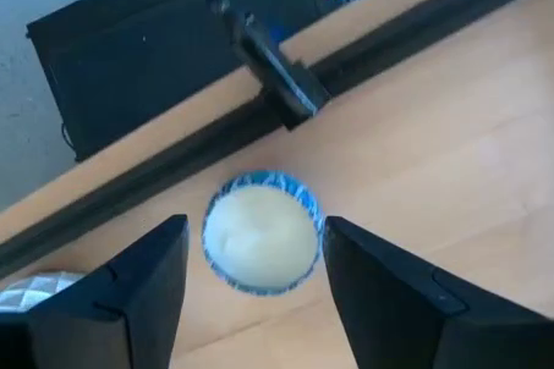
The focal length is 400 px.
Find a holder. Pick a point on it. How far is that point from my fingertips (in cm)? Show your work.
Where the fingertips would meet: at (261, 233), depth ~ 10.9 cm
Holder: at (261, 237), depth ~ 19.9 cm
Forward = object depth - fingertip depth = 19.9 - 10.9 = 9.0 cm
Right of the fingertips ~ 0.9 cm
Down from the fingertips ~ 1.7 cm
Straight-line distance = sqrt(forward**2 + right**2 + down**2) = sqrt(9.0**2 + 0.9**2 + 1.7**2) = 9.2 cm
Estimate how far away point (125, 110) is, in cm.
61.5
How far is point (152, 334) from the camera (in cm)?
7.1
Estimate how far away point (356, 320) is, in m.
0.09
